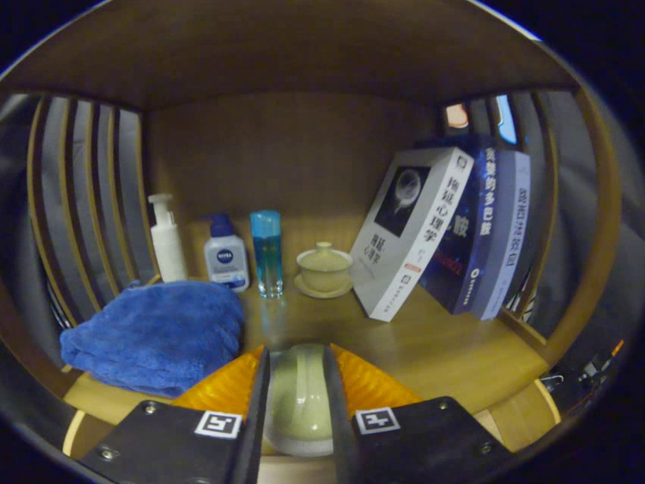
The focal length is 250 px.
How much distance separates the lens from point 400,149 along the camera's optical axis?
15.80 inches

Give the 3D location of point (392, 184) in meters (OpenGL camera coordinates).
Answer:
(0.109, 0.102, -0.367)

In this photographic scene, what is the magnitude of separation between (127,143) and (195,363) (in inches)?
14.93

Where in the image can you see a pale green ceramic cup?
[298, 400]

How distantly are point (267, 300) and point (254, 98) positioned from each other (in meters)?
0.375

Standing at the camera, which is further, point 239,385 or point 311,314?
point 311,314

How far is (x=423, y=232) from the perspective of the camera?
0.848 feet

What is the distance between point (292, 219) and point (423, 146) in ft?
0.849

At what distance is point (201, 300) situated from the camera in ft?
0.758

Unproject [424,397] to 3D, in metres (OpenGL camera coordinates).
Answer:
(0.096, -0.155, -0.165)

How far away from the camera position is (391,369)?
0.209 metres

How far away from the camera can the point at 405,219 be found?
294mm

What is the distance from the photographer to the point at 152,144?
32.8 centimetres

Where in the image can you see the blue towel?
(158, 334)

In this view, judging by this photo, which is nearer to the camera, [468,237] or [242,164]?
[468,237]

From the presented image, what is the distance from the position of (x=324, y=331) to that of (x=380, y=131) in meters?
0.371

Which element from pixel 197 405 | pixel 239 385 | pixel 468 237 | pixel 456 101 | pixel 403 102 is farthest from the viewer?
pixel 403 102

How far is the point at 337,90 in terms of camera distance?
1.099ft

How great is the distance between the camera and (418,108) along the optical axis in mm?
375
